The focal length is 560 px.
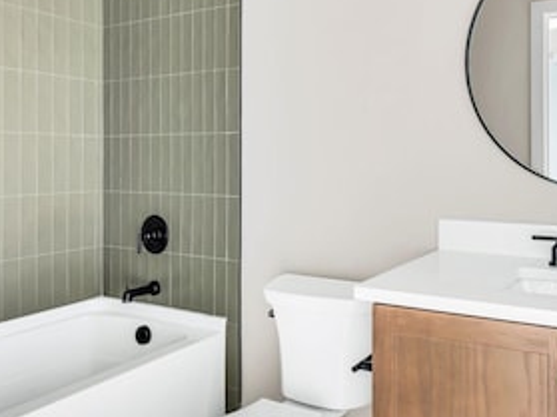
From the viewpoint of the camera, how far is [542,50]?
4.90ft

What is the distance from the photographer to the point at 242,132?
221cm

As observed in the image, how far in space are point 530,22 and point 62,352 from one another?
2.20 meters

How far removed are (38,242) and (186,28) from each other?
1078mm

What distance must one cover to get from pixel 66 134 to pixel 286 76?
1.11 metres

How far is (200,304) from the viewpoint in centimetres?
241

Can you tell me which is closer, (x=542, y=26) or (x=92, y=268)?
(x=542, y=26)

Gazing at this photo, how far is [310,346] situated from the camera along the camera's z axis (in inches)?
69.0

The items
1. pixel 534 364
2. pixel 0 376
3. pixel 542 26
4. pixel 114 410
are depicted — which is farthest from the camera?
pixel 0 376

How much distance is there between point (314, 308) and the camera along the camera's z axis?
1722 millimetres

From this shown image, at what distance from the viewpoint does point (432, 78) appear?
1.70m

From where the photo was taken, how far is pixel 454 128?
1.67 meters

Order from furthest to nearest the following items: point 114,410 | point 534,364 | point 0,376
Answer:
point 0,376
point 114,410
point 534,364

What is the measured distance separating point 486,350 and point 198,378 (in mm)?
1348

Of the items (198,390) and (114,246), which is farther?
(114,246)

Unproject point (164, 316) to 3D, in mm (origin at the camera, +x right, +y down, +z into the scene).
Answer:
(-437, 436, 2470)

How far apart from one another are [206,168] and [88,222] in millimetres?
707

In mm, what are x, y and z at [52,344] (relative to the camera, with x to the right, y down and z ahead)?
(-866, 535, 2511)

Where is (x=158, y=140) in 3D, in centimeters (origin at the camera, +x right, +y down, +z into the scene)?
(-49, -30, 253)

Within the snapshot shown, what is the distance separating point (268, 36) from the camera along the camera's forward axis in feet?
6.89

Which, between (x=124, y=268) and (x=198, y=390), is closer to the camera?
(x=198, y=390)

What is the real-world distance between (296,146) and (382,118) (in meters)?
0.37

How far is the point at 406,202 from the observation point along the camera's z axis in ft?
5.89
